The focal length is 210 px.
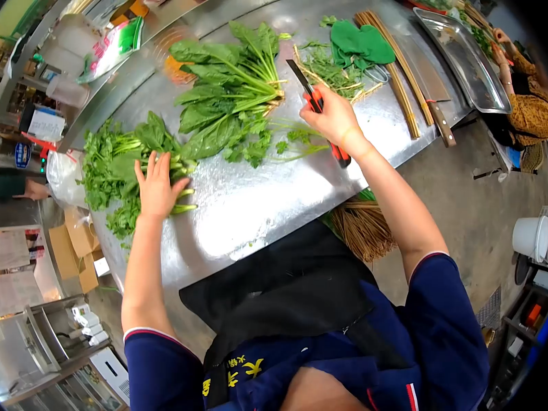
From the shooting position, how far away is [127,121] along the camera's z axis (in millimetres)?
488

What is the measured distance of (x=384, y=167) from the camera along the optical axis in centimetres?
27.0

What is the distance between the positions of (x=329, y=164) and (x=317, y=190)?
0.06 metres

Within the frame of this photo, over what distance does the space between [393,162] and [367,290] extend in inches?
11.05

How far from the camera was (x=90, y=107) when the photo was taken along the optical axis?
45.8 centimetres

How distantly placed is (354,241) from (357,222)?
113mm

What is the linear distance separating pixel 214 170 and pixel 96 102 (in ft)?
1.79

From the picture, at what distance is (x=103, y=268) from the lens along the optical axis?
96.2cm

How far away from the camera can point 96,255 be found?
3.538ft

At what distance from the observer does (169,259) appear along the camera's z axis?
448 mm

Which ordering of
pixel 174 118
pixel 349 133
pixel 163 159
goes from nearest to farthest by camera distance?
pixel 349 133
pixel 163 159
pixel 174 118

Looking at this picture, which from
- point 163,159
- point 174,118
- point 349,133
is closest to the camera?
point 349,133

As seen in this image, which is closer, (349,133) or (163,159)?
(349,133)

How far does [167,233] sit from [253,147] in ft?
0.93

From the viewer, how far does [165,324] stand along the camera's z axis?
257 millimetres

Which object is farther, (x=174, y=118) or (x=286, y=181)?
(x=174, y=118)

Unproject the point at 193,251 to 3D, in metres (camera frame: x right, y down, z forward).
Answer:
(-0.181, 0.104, 0.443)

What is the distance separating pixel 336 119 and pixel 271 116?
18.9 cm

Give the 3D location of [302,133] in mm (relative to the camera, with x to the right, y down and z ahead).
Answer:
(58, -140, 394)

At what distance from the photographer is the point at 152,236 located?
32.6 cm

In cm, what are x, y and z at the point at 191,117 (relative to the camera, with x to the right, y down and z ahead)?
(-16.6, -18.3, 38.5)

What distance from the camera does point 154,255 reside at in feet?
1.04
